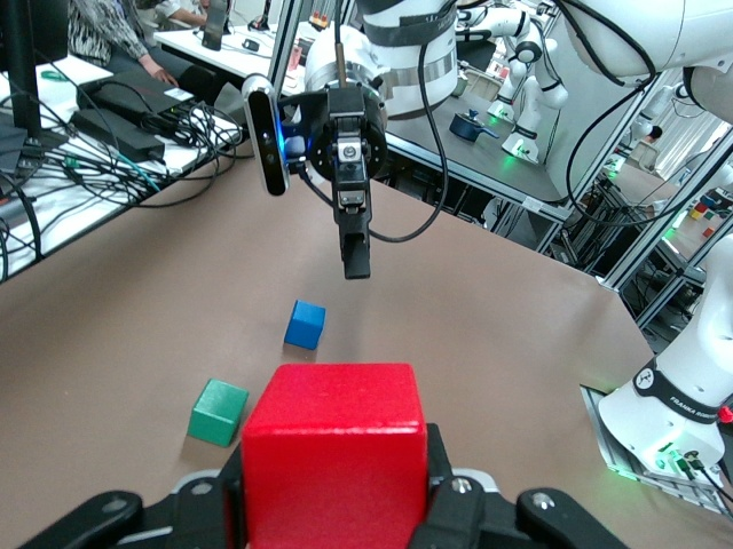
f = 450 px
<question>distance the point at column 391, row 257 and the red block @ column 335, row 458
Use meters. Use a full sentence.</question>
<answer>The straight-line distance between the point at column 391, row 257 and the red block @ column 335, row 458 is 0.942 meters.</answer>
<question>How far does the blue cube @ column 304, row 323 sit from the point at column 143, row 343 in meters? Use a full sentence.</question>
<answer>Between the point at column 143, row 343 and the blue cube @ column 304, row 323, the distance is 0.219 meters.</answer>
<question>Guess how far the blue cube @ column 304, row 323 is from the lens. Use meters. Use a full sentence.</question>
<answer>The blue cube @ column 304, row 323 appears at a camera distance of 0.666 meters.</answer>
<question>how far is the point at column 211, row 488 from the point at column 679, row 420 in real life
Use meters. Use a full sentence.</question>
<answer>A string stretched from the point at column 679, row 420 to the point at column 211, row 488 would measure 0.844 meters.</answer>
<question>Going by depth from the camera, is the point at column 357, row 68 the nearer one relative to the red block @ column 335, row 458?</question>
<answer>No.</answer>
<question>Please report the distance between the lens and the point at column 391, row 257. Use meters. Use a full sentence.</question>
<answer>The depth of the point at column 391, row 257 is 1.047 meters.</answer>
